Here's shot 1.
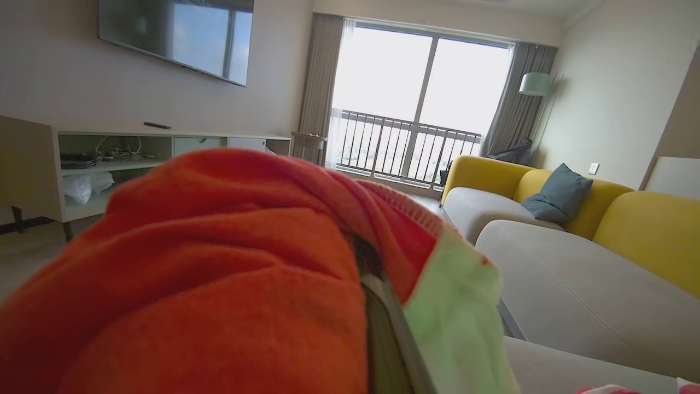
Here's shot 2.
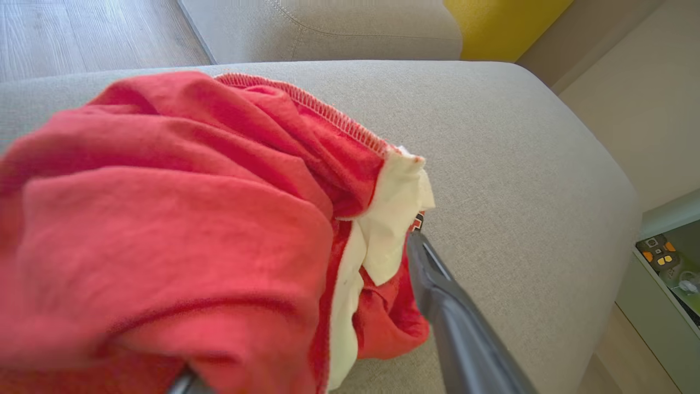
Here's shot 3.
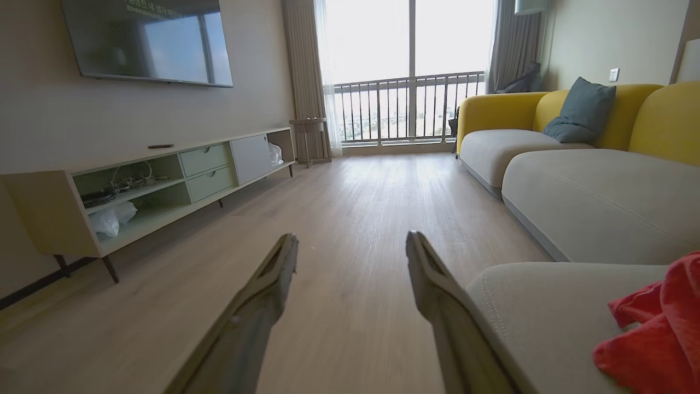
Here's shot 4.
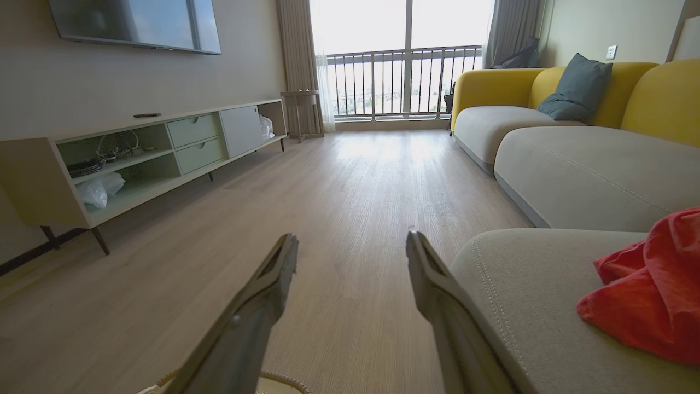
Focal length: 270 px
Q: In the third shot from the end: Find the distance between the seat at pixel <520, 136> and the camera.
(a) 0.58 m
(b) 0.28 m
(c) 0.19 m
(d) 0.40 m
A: d
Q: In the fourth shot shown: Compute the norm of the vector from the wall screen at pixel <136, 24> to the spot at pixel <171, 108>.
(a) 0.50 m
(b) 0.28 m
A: a
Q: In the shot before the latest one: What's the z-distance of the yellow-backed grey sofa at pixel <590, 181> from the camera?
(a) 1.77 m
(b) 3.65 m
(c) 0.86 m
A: c
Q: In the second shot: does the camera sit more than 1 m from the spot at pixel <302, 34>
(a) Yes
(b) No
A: b
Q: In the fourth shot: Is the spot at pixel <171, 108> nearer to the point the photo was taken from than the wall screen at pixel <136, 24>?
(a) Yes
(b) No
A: b
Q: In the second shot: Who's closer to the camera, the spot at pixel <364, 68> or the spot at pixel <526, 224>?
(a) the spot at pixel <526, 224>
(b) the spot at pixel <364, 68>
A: a
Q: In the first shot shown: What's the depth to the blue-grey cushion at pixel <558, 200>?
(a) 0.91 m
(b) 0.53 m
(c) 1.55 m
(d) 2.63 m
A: c
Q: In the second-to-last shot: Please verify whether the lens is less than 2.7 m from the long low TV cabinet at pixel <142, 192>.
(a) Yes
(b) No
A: a
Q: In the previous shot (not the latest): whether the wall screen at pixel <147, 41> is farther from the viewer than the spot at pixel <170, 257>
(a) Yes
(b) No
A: a
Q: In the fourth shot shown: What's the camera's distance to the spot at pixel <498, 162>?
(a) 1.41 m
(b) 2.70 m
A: a
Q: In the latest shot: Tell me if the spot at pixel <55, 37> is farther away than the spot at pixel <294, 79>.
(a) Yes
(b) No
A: b
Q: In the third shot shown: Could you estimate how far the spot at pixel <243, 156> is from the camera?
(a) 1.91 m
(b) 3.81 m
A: a
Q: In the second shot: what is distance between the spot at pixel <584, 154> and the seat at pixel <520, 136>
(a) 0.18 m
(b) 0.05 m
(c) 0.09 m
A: a
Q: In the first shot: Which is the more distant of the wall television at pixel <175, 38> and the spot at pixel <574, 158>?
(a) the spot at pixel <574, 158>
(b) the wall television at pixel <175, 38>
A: a
